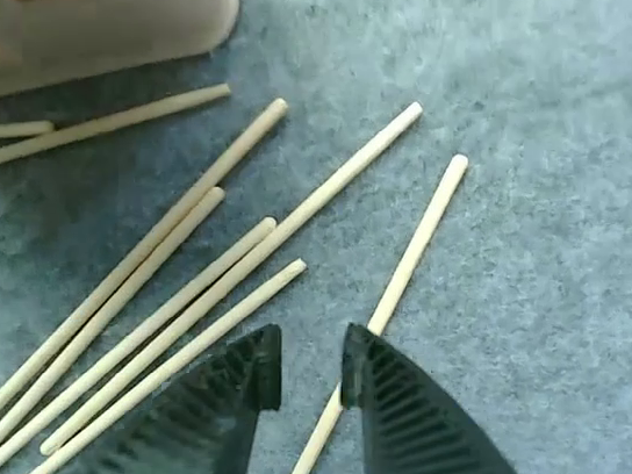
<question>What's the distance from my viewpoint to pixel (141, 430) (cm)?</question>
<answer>About 9.1 centimeters</answer>
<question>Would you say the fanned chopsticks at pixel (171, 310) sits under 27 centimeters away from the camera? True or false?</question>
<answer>True</answer>
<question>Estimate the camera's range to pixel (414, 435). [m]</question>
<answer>About 0.092 meters</answer>
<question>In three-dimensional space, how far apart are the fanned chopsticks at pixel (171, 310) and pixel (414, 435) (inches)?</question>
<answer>About 4.9 inches</answer>
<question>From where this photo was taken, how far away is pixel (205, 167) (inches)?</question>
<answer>About 7.7 inches</answer>
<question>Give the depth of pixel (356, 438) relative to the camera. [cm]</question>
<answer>About 18.7 centimeters</answer>
